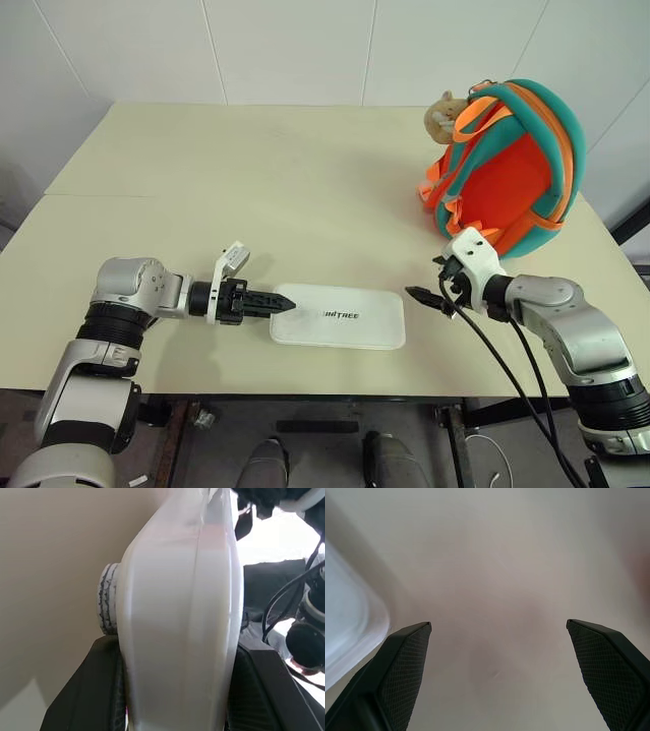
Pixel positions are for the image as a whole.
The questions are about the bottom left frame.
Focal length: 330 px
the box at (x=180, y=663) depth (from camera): 7.2 cm
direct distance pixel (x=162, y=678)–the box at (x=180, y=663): 0.6 cm
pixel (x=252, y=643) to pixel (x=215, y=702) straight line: 1.7 cm
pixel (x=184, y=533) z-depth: 7.8 cm
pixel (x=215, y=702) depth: 7.7 cm
